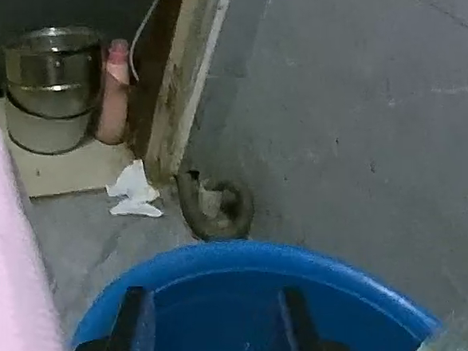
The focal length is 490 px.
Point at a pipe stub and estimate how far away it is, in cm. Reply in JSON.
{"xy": [219, 206], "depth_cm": 98.4}
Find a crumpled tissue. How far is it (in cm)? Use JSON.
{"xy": [131, 190], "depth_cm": 99.2}
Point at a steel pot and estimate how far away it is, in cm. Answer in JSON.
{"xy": [52, 76], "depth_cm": 91.5}
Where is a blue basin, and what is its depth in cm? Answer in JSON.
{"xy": [255, 278], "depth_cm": 34.8}
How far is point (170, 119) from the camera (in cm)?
97.6
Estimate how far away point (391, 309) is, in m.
0.335
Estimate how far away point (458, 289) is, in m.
0.593
